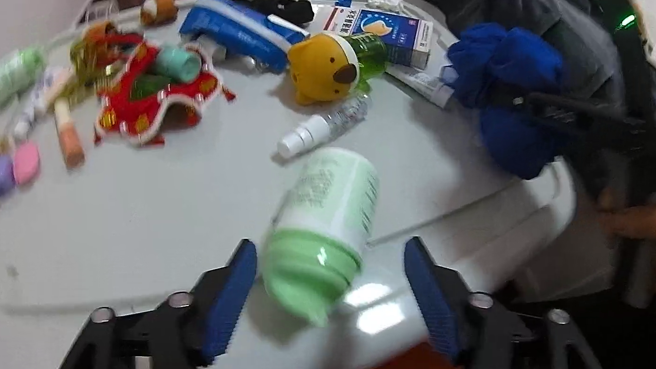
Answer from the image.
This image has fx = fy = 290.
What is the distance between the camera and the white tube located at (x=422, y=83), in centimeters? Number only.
27.9
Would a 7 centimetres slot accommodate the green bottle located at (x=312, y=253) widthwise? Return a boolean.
true
